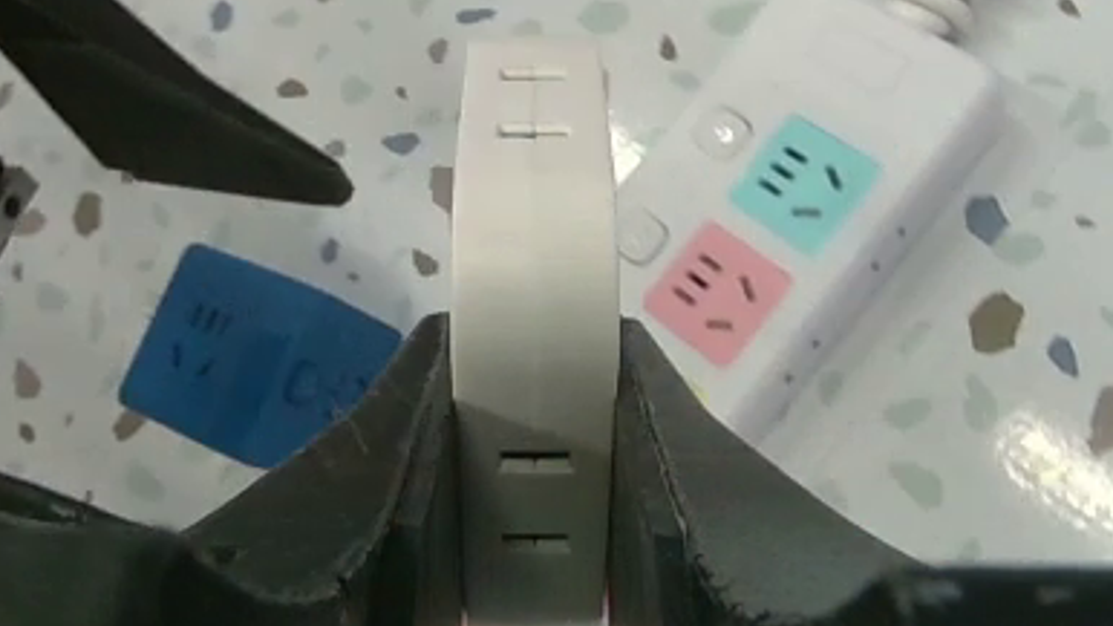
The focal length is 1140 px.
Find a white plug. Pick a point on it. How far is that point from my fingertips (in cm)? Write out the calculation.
Where the fingertips would meet: pixel (536, 344), depth ≈ 14.9 cm
White plug: pixel (534, 318), depth ≈ 10.9 cm
Forward = object depth - fingertip depth = 10.9 - 14.9 = -4.0 cm
Right of the fingertips ≈ 0.0 cm
Down from the fingertips ≈ -0.7 cm
Straight-line distance = sqrt(forward^2 + right^2 + down^2) = sqrt((-4.0)^2 + 0.0^2 + (-0.7)^2) = 4.1 cm
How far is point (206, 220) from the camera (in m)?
0.46
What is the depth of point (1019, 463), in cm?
31.9
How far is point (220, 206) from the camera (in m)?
0.46
